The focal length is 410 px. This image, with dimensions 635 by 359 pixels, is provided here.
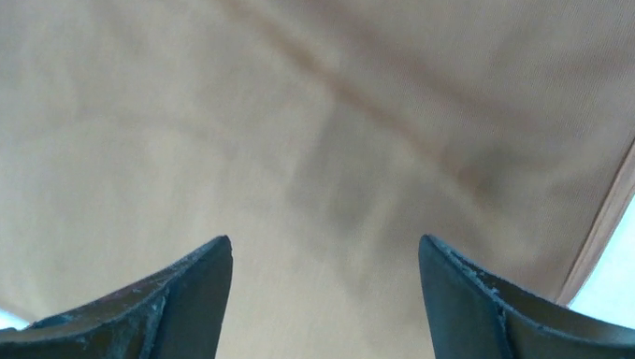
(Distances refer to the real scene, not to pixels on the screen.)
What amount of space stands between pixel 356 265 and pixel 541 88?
0.343ft

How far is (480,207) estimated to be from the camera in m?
0.16

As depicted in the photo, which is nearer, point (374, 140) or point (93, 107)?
point (374, 140)

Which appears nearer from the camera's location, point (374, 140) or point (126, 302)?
point (126, 302)

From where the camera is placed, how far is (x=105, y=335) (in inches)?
2.62

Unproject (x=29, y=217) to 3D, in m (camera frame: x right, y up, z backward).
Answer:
(-0.176, -0.023, -0.252)

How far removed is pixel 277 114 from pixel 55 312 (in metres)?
0.21

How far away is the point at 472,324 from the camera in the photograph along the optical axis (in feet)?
0.30

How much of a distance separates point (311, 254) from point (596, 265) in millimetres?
118

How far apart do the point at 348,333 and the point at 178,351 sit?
116mm

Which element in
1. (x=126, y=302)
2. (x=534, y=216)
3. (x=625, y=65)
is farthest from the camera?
(x=534, y=216)

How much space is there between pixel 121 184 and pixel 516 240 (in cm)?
19.6

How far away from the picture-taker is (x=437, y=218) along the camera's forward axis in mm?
166

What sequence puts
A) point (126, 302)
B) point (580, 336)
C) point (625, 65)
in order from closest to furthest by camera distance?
point (580, 336) → point (126, 302) → point (625, 65)

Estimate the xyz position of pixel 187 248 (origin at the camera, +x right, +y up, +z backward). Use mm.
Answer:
(-68, -36, -216)

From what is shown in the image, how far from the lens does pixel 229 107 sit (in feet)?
0.61

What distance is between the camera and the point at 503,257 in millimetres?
161

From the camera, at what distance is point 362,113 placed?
0.543 feet

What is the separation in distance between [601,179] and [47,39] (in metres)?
0.26

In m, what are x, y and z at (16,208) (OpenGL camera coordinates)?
(-0.185, -0.018, -0.255)

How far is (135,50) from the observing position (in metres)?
0.20

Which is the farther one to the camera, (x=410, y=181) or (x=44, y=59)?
(x=44, y=59)

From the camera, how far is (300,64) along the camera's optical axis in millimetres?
169
